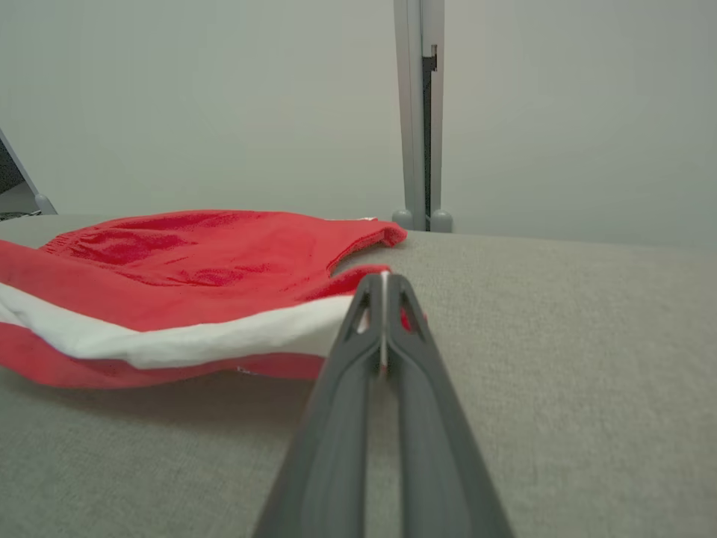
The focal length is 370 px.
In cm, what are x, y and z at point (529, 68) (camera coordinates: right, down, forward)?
(23.5, -27.7, 48.2)

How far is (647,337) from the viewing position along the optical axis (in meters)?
0.22

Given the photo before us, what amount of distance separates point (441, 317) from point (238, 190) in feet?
1.99

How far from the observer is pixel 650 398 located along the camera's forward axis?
18.2 centimetres

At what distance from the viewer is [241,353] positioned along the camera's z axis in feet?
0.45

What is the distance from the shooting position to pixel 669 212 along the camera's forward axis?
511 mm

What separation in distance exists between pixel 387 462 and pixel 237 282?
0.18 m

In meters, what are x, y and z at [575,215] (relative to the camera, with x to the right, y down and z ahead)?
(0.351, -0.087, 0.566)

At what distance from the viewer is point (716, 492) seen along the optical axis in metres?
0.14

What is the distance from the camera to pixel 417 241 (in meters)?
0.35

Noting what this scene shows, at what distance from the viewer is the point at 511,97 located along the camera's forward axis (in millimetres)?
509

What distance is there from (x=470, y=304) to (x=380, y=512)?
0.15 m

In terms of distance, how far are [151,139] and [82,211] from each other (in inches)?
14.20

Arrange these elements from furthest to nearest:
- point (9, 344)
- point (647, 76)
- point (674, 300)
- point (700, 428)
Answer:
point (647, 76)
point (674, 300)
point (9, 344)
point (700, 428)

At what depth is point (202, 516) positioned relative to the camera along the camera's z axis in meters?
0.17

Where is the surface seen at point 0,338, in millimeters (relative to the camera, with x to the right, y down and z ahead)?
(-186, 36, 198)

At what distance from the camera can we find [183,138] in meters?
0.72

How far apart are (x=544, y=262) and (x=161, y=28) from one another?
0.69 meters

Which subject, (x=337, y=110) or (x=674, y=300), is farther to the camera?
(x=337, y=110)

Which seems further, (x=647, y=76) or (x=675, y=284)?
(x=647, y=76)

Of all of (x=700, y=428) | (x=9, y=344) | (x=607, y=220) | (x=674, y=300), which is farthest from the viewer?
(x=607, y=220)

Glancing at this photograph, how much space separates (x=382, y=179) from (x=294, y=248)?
353mm
